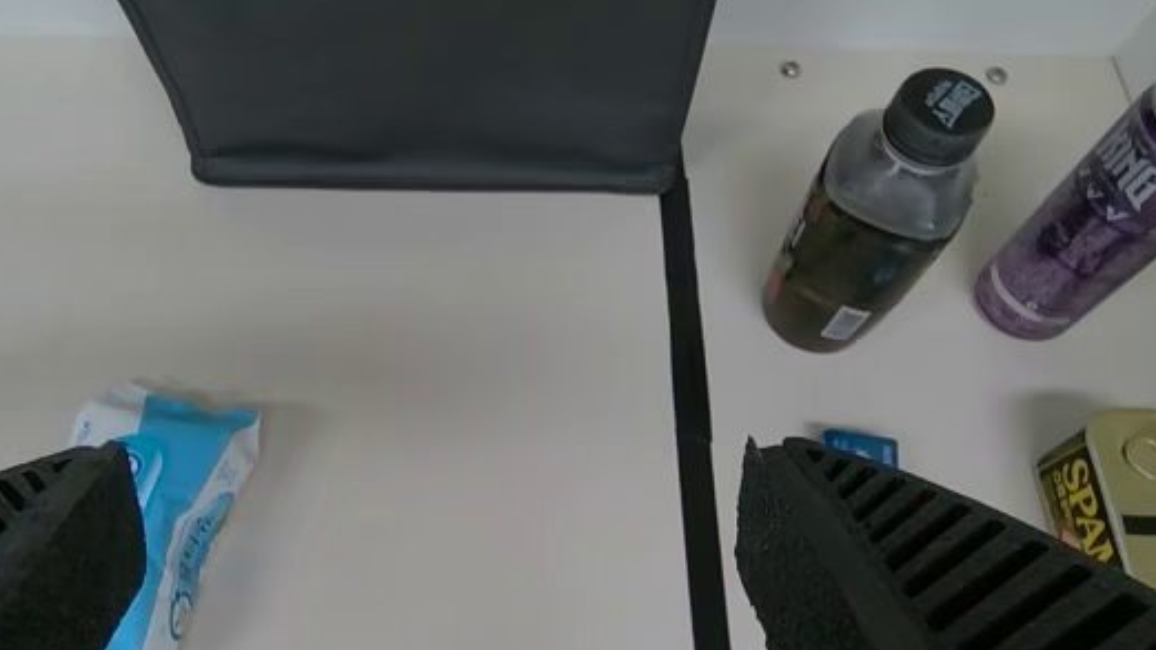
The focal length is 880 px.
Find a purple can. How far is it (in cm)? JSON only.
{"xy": [1139, 189], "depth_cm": 39.3}
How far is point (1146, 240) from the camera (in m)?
0.411
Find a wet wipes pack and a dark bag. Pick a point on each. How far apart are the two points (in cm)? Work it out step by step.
Wet wipes pack: at (194, 453), depth ≈ 41.7 cm
Dark bag: at (347, 32), depth ≈ 44.0 cm
Offset in the image plane ≈ 22.3 cm
Depth offset = 44.0 - 41.7 = 2.3 cm
Distance = sqrt(offset in the image plane^2 + depth offset^2) = sqrt(22.3^2 + 2.3^2) = 22.4 cm
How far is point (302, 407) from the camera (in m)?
0.479
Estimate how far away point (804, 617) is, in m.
0.093
